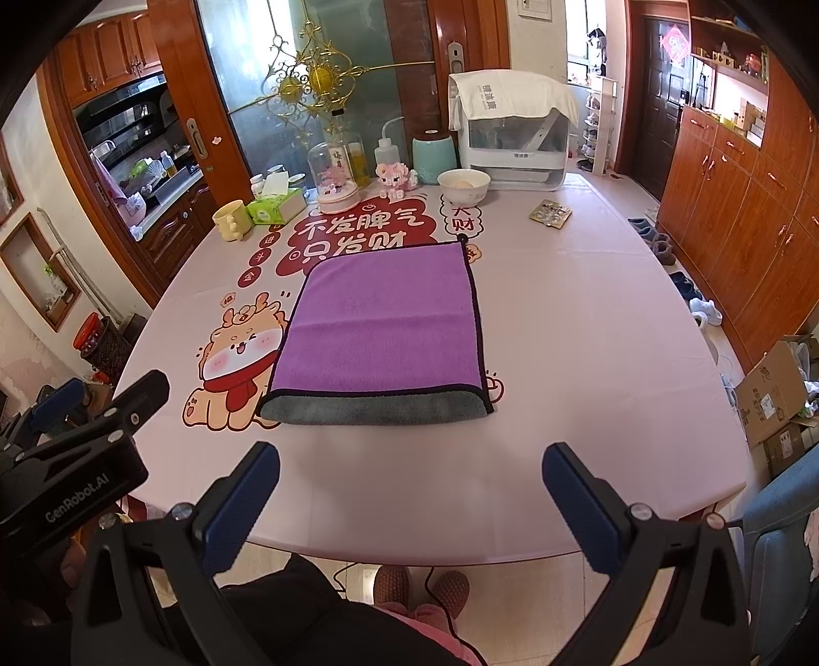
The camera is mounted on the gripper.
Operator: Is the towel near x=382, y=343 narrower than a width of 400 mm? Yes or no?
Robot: yes
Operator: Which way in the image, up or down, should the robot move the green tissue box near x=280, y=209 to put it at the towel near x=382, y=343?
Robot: down
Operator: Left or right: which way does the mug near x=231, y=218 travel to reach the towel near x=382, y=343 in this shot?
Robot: right
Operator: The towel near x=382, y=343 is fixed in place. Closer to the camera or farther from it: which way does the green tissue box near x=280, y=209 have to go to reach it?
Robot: closer
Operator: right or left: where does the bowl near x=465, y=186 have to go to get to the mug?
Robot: left
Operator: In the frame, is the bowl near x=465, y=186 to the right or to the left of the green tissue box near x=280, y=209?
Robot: right
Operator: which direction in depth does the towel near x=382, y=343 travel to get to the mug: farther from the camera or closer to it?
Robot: farther
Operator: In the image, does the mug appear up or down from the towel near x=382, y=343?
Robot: up
